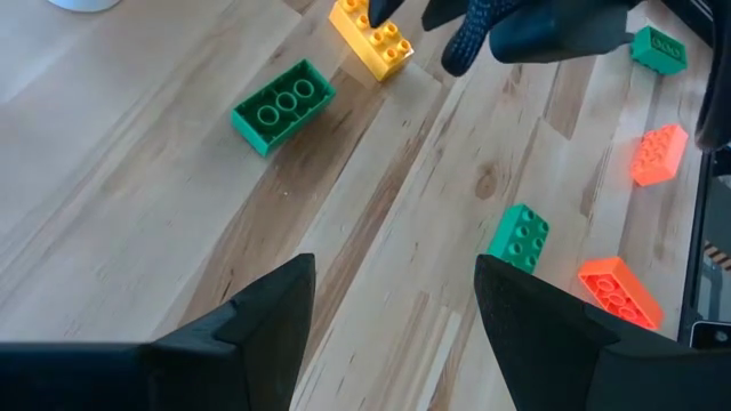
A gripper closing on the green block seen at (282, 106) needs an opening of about 3.5 cm.
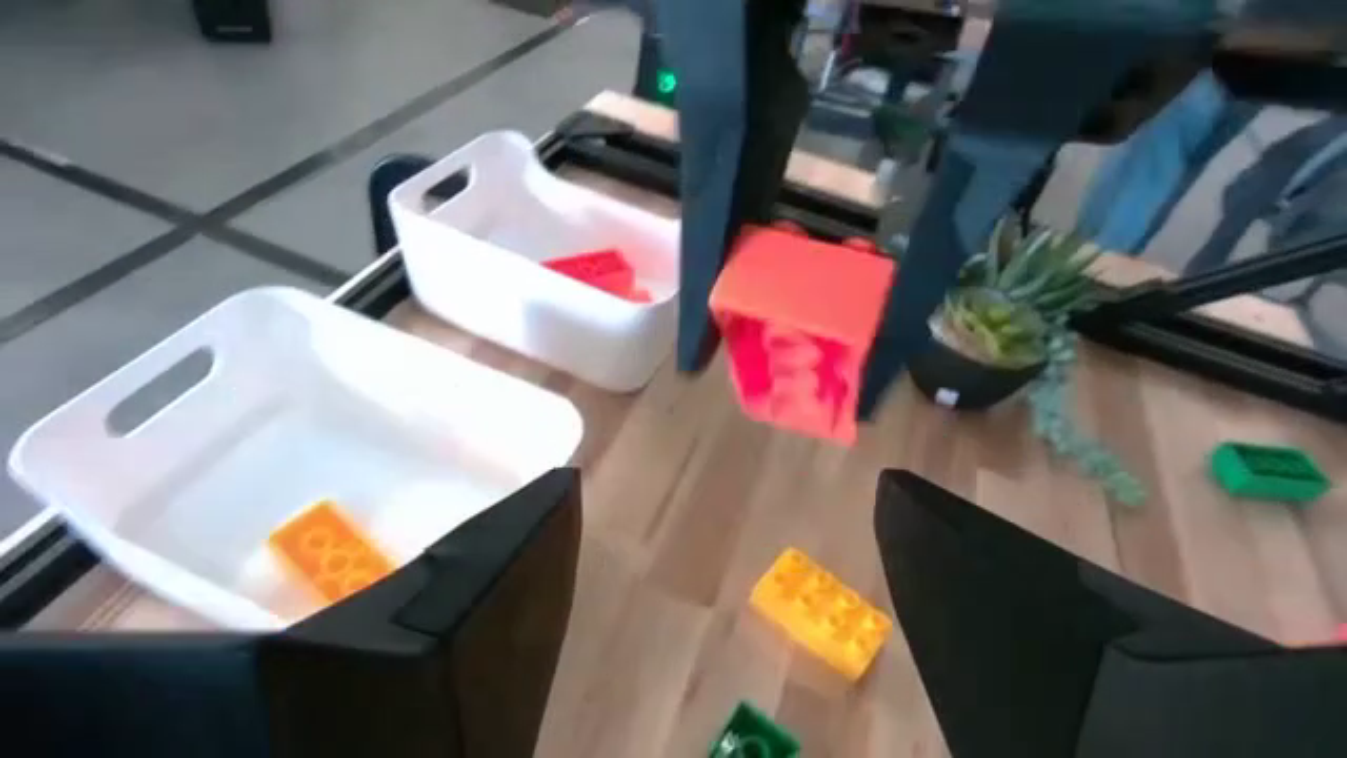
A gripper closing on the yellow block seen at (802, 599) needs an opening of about 3.7 cm.
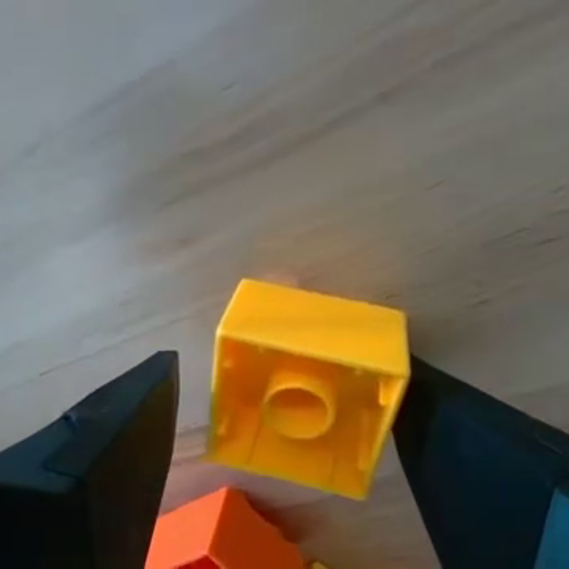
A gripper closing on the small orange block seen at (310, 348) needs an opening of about 3.1 cm.
